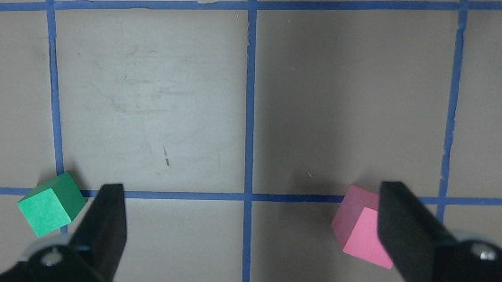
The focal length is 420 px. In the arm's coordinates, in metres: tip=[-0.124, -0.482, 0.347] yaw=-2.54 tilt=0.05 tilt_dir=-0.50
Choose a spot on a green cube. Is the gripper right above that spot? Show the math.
Green cube: pixel (54, 203)
Spot straight below the gripper: (244, 74)
Gap right in the picture ≈ -0.224 m
Gap up in the picture ≈ -0.144 m
Picture right, in the arm's axes = (cos(yaw), sin(yaw)) = (cos(-2.54), sin(-2.54)) = (-0.824, -0.566)
Picture up, in the arm's axes = (-sin(yaw), cos(yaw)) = (0.566, -0.824)
Move = gap right * picture right + gap up * picture up = -0.224 * (-0.824, -0.566) + (-0.144) * (0.566, -0.824) = (0.103, 0.245) m
Target = tip + move = (-0.124, -0.482) + (0.103, 0.245) = (-0.021, -0.237) m
Length of the move = sqrt(0.103^2 + 0.245^2) = 0.266 m
Lined up (within 0.02 m)? 0.266 >= 0.02, so no
